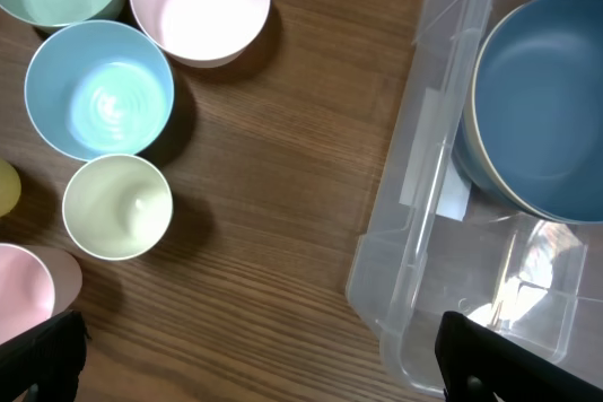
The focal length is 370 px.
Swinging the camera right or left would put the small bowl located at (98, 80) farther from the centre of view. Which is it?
right
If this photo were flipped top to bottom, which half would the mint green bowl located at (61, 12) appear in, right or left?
left
